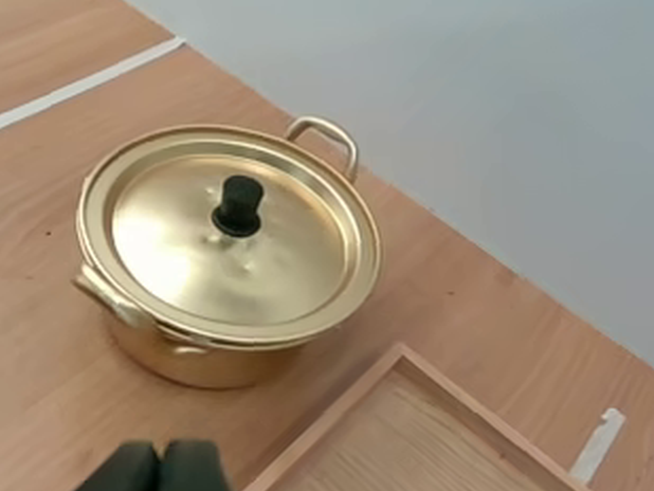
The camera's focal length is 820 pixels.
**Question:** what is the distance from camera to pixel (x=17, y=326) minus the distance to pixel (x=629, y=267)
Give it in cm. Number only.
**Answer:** -10.2

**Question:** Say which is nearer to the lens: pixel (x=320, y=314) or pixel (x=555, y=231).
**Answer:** pixel (x=320, y=314)

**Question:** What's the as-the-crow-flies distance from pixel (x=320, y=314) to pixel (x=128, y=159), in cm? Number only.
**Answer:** 15.0

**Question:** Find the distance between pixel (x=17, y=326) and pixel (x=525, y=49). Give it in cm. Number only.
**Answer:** 35.5

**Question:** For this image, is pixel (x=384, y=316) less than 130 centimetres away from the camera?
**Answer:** yes

